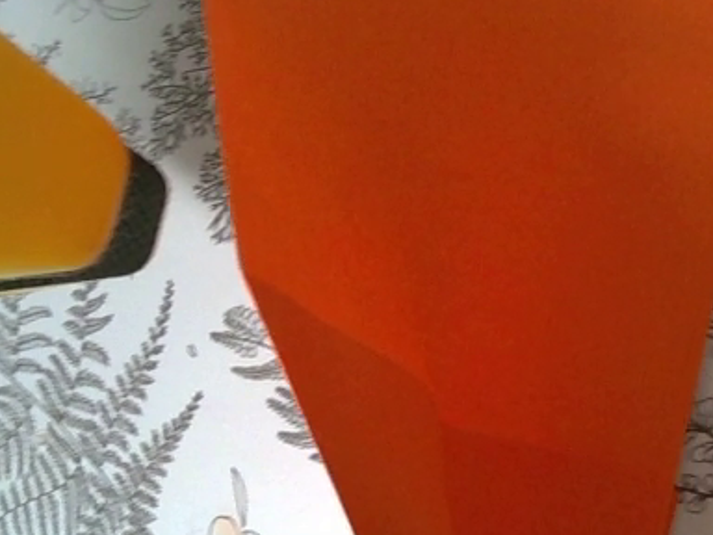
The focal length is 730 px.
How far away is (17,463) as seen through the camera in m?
0.193

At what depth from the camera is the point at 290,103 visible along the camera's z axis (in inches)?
4.50

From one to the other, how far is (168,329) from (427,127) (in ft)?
0.282

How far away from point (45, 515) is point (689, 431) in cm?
15.5

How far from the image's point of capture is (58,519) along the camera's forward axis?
7.07 inches

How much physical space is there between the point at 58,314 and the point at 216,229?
58 millimetres

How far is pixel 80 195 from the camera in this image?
0.258 ft

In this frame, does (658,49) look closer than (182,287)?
Yes

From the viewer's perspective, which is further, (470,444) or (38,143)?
(470,444)

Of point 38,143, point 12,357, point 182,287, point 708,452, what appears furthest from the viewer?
point 12,357

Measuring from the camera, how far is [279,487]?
143 mm

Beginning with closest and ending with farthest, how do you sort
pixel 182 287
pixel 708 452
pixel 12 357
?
pixel 708 452 < pixel 182 287 < pixel 12 357

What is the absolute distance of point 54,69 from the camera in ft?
0.710

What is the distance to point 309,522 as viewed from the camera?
0.138 metres

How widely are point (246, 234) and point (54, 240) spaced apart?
0.107 ft

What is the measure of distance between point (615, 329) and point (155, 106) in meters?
0.131

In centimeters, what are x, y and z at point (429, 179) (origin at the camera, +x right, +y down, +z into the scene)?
(1.1, -1.3, 11.2)

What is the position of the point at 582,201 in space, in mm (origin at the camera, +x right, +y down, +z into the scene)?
(34, -10, 108)

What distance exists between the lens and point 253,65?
0.115 meters

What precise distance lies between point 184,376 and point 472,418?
0.264ft

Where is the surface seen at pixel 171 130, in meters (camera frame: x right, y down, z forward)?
(-0.044, -0.033, 0.182)

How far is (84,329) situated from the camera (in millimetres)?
187

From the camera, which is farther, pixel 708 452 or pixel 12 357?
pixel 12 357
